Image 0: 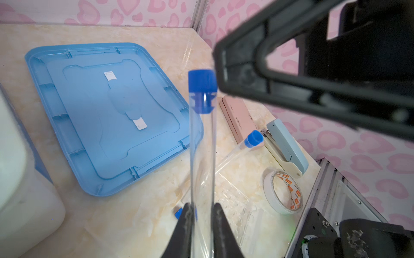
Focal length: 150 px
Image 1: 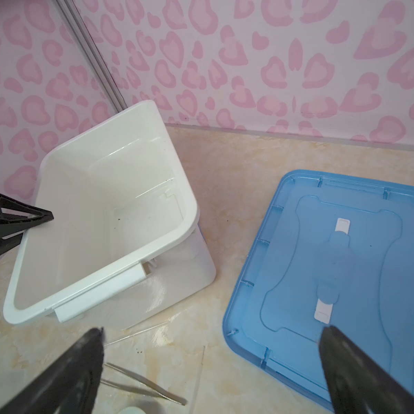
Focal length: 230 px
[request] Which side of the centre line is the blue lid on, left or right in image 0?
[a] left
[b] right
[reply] [a]
